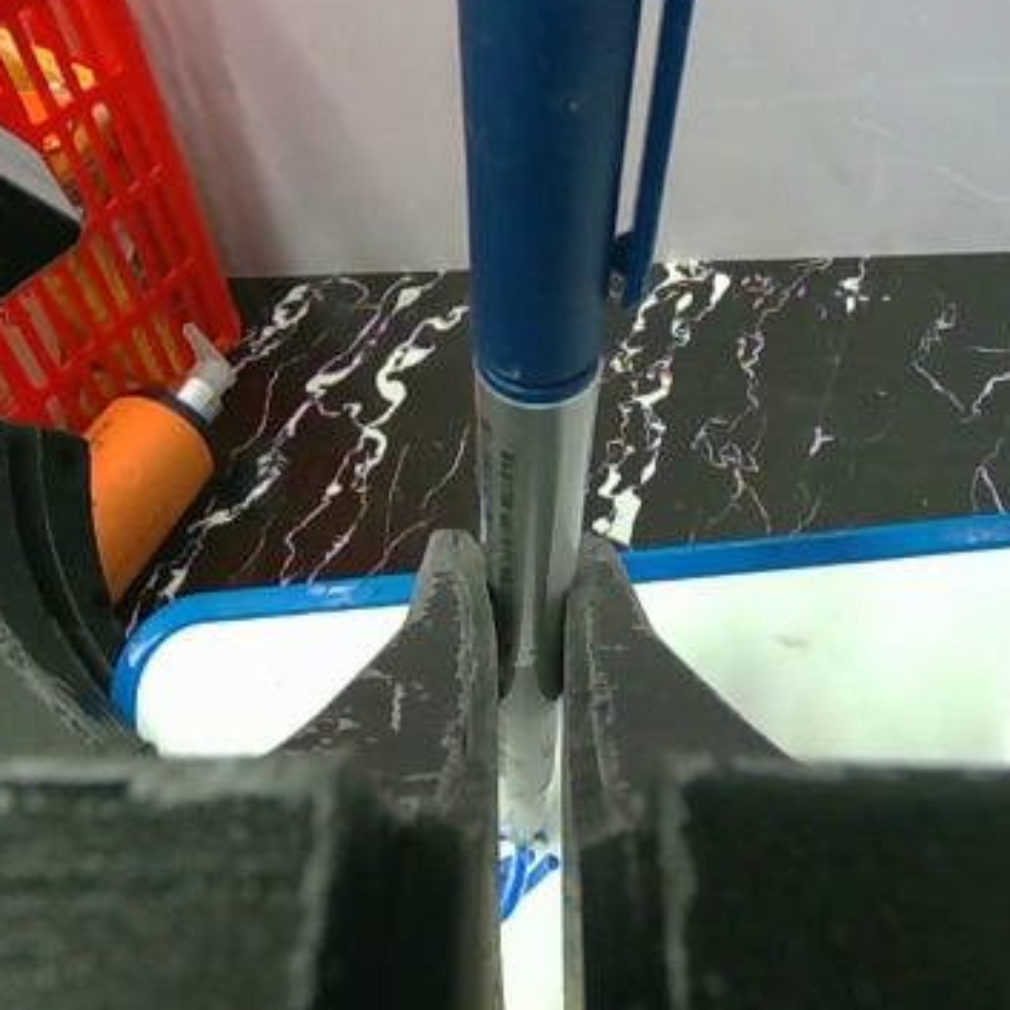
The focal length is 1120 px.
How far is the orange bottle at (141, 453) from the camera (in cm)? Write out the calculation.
Actual size ~ 5.3 cm
Opposite edges: (98, 421), (197, 494)
Size in the image = sqrt((197 - 98)**2 + (494 - 421)**2) = 123 px
Depth = focal length * actual size / size in the image = 1120 * 5.3 / 123 = 48.3 cm
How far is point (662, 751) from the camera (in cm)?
8.1
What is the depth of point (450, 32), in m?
0.529
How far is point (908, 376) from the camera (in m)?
0.460
